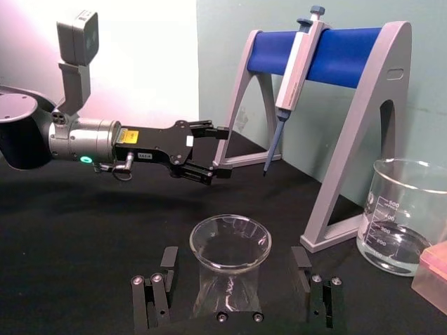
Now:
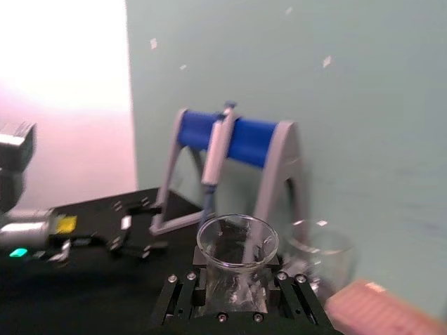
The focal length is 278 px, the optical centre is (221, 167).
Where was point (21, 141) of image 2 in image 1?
[84, 24]
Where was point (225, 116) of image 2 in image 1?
[310, 24]
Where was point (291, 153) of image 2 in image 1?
[397, 66]
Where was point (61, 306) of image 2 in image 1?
[125, 220]
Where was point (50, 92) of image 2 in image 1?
[119, 25]
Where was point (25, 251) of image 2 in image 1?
[91, 160]
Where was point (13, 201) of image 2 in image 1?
[79, 103]
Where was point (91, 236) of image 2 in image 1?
[154, 149]
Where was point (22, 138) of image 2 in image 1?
[84, 22]
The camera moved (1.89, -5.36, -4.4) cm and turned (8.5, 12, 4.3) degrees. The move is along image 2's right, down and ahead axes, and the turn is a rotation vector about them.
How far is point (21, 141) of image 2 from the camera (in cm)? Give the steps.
Same point in image 1: (84, 24)
Lens distortion: small
With the camera's turn undone = (84, 24) rotated by (-8.5, -12, -4.3) degrees = (4, 71)
Shift in y = 71 - 141 = -70 px
Pixels from centre = 71 - 167 = -96 px
Depth = (focal length * move down - pixels from centre * move ahead) / shift = (278 * (-5.36) - (-96) * (-4.4)) / (-70) = (-1490.08 - 422.4) / (-70) = -1912.48 / (-70) = 27.3 cm
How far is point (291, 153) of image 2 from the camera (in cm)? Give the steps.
Same point in image 1: (397, 66)
Lens distortion: small
With the camera's turn undone = (397, 66) rotated by (-8.5, -12, -4.3) degrees = (314, 109)
Shift in y = 109 - 153 = -44 px
Pixels from centre = 109 - 167 = -58 px
Depth = (focal length * move down - pixels from centre * move ahead) / shift = (278 * (-5.36) - (-58) * (-4.4)) / (-44) = (-1490.08 - 255.2) / (-44) = -1745.28 / (-44) = 39.7 cm
